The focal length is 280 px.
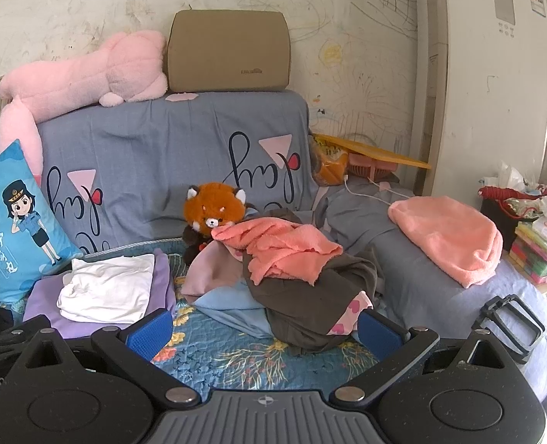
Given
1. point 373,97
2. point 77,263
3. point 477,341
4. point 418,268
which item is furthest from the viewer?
point 373,97

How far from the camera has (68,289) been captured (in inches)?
19.33

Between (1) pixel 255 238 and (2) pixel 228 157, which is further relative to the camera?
(2) pixel 228 157

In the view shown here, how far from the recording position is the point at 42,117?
25.44 inches

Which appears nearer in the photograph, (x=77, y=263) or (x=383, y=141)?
(x=77, y=263)

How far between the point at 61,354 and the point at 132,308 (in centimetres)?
53.5

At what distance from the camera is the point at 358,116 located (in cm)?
107.1

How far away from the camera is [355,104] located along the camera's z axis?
3.429ft

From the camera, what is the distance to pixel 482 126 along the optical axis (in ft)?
2.22

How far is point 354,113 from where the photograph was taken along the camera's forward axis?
1.06 meters

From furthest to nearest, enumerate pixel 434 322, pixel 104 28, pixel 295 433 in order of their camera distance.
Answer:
pixel 104 28
pixel 434 322
pixel 295 433

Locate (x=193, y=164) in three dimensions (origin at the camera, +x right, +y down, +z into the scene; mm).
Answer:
(-233, -171, 803)

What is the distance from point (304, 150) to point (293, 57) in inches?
15.22

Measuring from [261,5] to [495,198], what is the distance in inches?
38.22

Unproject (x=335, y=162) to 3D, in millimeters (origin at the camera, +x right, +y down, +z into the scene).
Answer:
(185, -179, 825)

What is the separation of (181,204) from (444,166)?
83.7 cm

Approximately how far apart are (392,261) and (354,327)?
16.6 centimetres

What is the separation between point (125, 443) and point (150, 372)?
0.03m

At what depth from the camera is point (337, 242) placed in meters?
0.74

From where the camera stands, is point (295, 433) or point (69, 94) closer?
point (295, 433)

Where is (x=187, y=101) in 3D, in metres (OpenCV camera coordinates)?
(-0.252, -0.363, 0.770)

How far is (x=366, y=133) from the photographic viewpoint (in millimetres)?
1110

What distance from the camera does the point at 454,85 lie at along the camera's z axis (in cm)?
68.4
